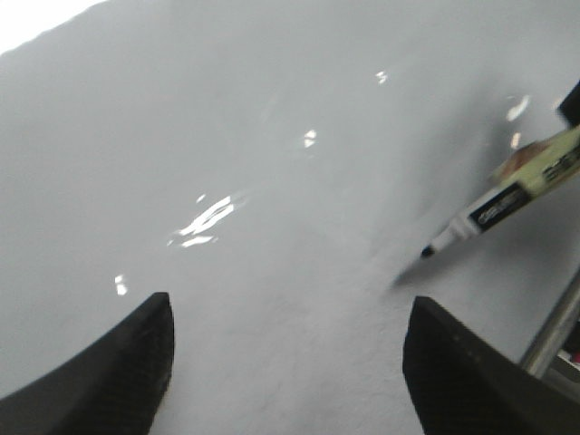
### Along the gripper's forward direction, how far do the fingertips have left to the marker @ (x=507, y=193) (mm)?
100

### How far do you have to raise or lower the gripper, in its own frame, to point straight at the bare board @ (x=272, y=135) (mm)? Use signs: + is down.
-22

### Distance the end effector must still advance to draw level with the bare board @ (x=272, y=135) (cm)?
12.9

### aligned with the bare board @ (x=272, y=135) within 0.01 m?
no

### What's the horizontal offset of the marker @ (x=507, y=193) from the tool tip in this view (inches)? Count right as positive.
4.1

